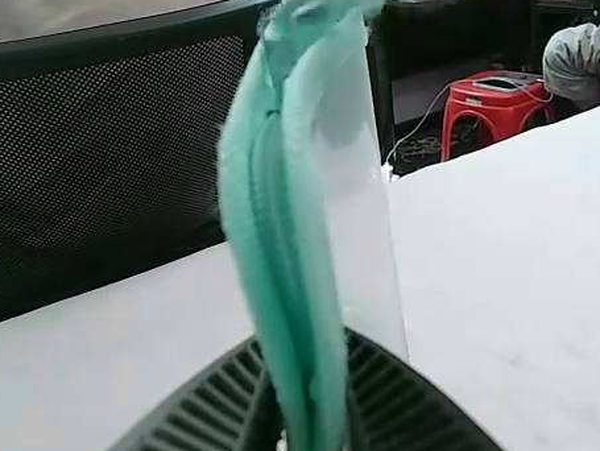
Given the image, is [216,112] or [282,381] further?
[216,112]

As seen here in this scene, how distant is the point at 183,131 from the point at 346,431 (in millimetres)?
552

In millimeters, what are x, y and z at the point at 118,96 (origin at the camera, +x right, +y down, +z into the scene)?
(-169, -120, 570)

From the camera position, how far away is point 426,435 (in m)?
0.096

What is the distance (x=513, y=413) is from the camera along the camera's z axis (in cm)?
29.6

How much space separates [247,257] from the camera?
10.5 centimetres

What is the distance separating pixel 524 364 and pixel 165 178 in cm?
43.8

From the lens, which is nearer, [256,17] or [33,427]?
[33,427]

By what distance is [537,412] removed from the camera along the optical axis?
11.55 inches

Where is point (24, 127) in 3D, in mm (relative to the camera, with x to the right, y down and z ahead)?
(-241, -86, 543)

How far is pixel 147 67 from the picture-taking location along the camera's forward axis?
571mm

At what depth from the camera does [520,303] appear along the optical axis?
358 millimetres

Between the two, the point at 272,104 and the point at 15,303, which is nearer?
the point at 272,104

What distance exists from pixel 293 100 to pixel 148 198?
559 millimetres

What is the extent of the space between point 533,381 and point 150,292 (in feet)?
0.907

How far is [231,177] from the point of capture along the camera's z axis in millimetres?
106

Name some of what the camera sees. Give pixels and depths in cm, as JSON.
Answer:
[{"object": "pouch", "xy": [293, 230], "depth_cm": 10.4}]

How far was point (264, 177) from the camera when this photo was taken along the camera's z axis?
0.343ft
